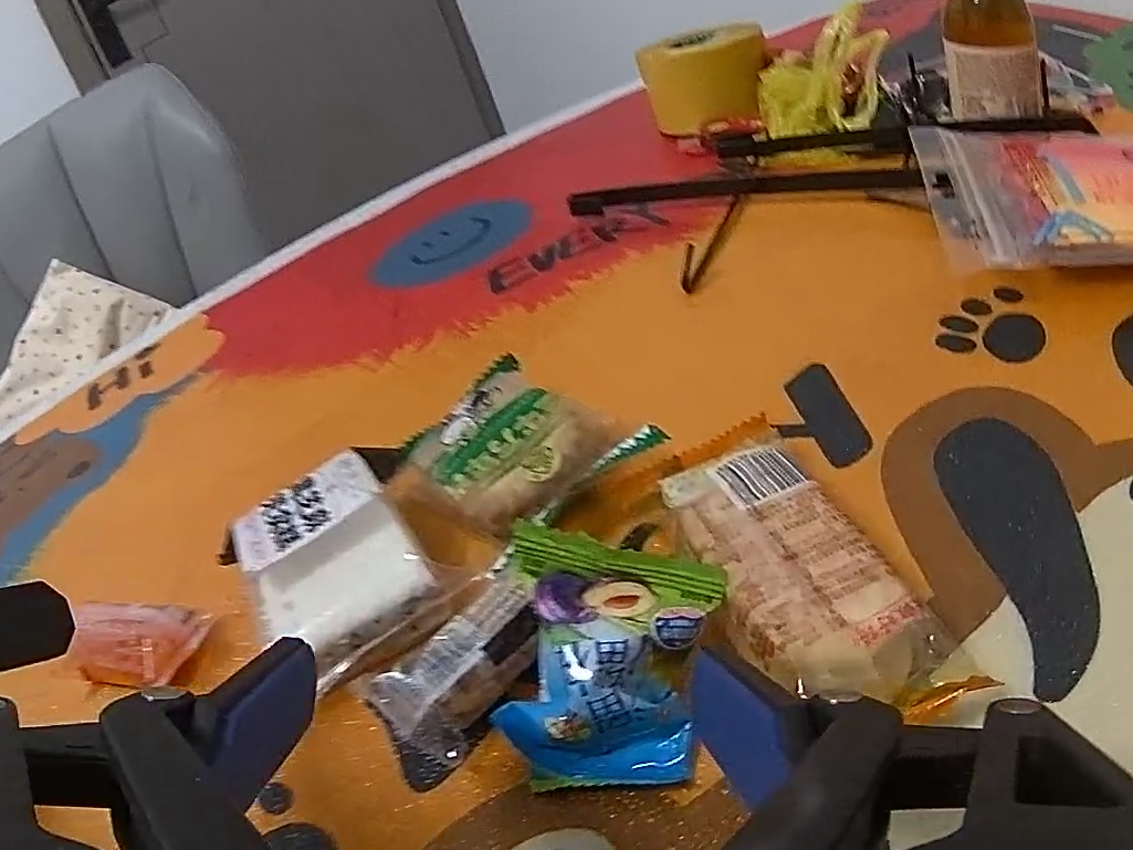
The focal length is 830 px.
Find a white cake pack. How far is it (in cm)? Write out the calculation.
Position in the image: (337, 562)
Edge pixels: (254, 611), (399, 516)
Apparent size = √((399 − 254)² + (611 − 516)²) = 173 px
Real size ≈ 5.1 cm
Distance from the camera = focal length × real size / apparent size = 830 × 5.1 / 173 = 24.5 cm
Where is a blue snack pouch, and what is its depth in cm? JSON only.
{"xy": [602, 678], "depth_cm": 17.2}
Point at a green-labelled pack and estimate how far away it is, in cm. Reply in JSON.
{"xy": [514, 446], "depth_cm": 25.1}
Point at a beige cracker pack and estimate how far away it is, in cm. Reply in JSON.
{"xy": [807, 567], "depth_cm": 17.5}
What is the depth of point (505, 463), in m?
0.247
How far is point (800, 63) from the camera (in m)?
0.417
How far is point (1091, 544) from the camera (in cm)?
17.4
